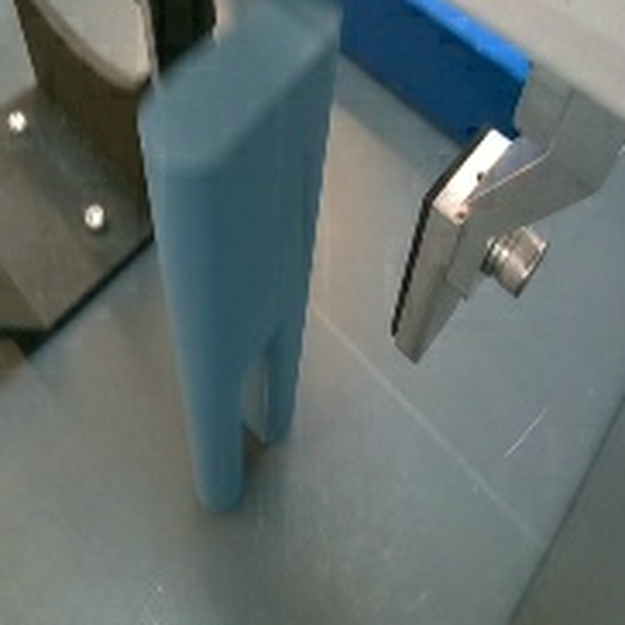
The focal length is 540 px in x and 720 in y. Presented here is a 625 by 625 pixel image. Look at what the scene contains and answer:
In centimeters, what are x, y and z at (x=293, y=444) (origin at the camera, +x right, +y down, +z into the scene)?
(-0.9, 4.3, 23.7)

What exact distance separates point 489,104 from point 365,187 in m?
0.075

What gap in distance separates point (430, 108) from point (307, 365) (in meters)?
0.154

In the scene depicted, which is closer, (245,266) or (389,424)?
(245,266)

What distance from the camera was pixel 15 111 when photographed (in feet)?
0.970

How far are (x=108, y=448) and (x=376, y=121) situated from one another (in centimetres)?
21.2

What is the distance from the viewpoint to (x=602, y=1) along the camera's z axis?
6.9 centimetres

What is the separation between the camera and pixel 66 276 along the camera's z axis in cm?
25.3

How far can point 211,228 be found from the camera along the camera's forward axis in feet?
0.362

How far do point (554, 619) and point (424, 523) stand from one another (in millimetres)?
52

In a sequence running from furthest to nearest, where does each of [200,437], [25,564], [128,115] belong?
[128,115] → [25,564] → [200,437]

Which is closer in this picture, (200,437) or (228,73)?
(228,73)

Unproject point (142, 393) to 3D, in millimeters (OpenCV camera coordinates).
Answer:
(-78, 28, 239)

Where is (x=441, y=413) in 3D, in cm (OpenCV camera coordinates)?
(5.8, 3.5, 25.2)

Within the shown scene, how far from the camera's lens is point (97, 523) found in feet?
0.698

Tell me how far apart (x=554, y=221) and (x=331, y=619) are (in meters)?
0.206

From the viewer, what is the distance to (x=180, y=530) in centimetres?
21.6

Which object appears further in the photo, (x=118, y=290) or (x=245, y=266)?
(x=118, y=290)

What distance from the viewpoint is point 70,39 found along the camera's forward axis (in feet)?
0.826

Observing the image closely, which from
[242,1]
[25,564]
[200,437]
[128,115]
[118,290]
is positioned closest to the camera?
[200,437]

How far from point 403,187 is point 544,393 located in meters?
0.111

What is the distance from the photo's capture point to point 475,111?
12.18 inches

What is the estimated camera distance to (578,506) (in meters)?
0.230
